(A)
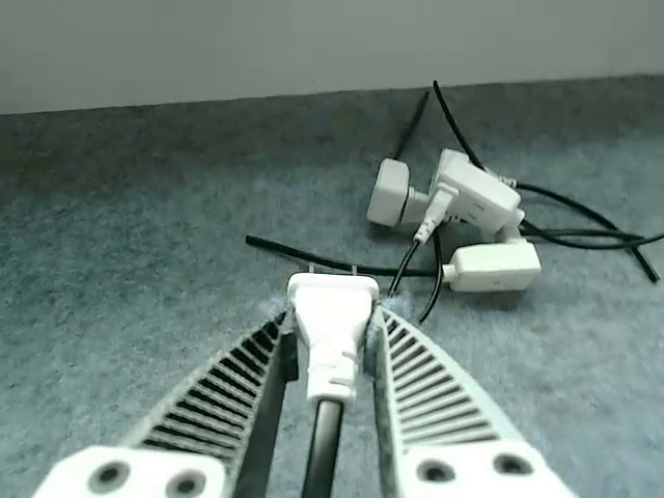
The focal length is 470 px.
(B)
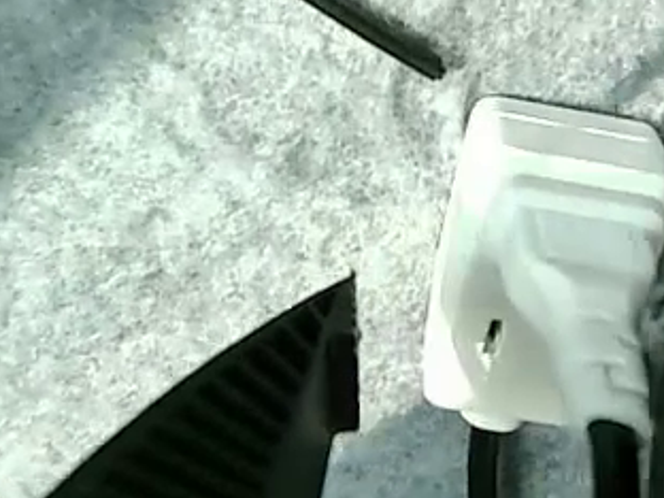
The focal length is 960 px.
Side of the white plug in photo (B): right.
